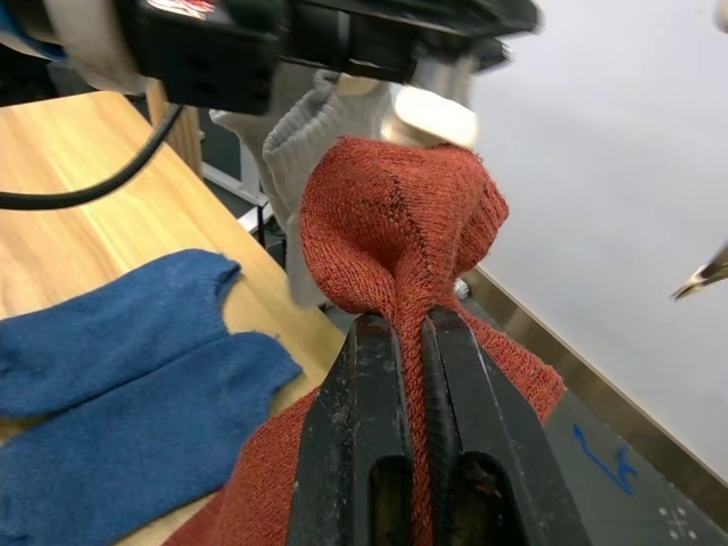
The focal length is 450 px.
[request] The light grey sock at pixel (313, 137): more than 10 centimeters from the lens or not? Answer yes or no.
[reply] Yes
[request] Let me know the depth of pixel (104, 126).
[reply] 44.9 centimeters
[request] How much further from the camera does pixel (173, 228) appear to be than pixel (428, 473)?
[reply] 29.8 centimeters
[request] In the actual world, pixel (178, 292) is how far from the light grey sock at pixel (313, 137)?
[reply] 19.1 centimeters
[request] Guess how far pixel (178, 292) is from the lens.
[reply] 31.5 centimeters
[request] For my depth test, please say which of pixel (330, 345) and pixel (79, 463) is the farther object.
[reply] Pixel (330, 345)
